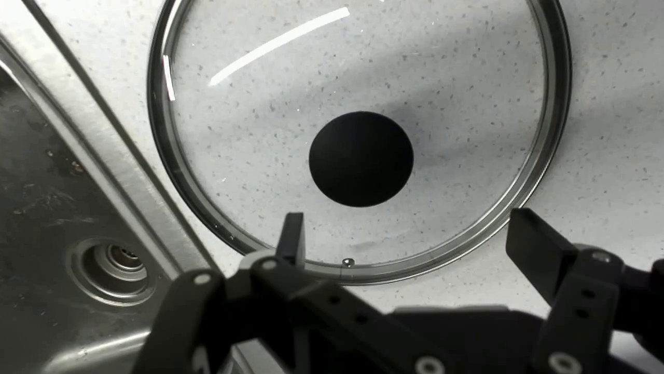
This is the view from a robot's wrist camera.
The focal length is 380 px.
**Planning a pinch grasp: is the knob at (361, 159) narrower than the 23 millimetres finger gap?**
no

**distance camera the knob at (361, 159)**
roughly 0.209 metres

